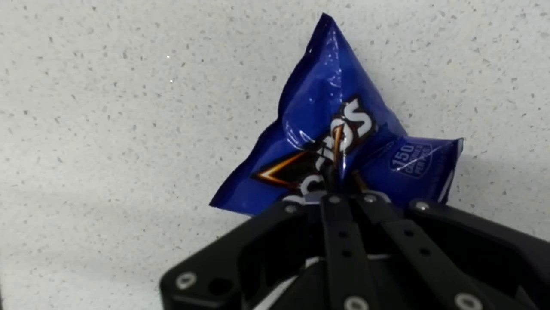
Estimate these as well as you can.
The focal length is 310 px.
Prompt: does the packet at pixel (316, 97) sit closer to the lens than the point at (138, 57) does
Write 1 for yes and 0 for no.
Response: 1

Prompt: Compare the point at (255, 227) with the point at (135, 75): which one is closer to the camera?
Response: In this photo, of the point at (255, 227) and the point at (135, 75), the one closer to the camera is the point at (255, 227).

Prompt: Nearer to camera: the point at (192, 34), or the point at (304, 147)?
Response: In the comparison between the point at (192, 34) and the point at (304, 147), the closer to the camera is the point at (304, 147).

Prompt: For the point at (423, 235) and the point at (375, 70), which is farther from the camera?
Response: Of the point at (423, 235) and the point at (375, 70), the more remote from the camera is the point at (375, 70).

